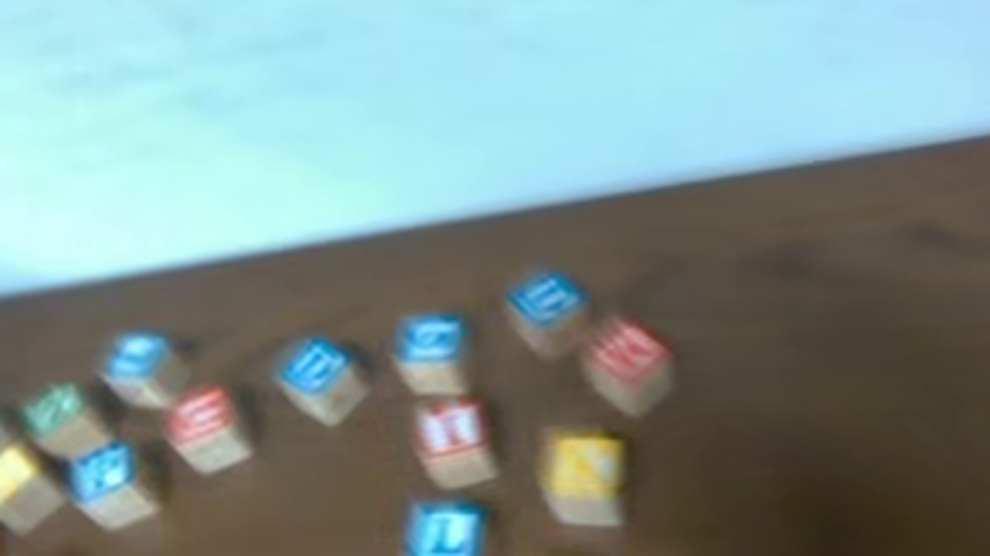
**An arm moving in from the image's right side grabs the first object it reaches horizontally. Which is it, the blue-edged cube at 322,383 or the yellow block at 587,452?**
the yellow block

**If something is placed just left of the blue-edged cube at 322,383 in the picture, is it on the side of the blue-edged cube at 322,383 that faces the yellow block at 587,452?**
no

